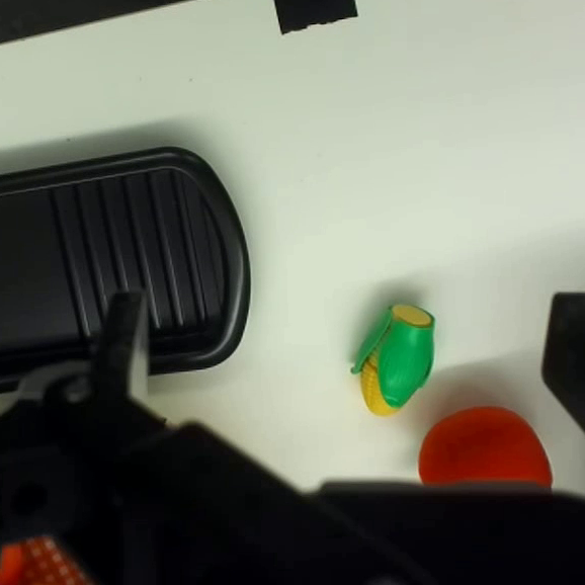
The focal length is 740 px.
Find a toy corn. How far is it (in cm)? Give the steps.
Location: (397, 357)
Opposite edges: (364, 401), (430, 315)
Apparent size = √((430 - 364)² + (401 - 315)²) = 108 px
Real size ≈ 7.2 cm
Distance = focal length × real size / apparent size = 740 × 7.2 / 108 = 49.3 cm
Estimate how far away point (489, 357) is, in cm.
50.4
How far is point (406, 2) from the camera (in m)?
0.474
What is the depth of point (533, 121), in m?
0.475
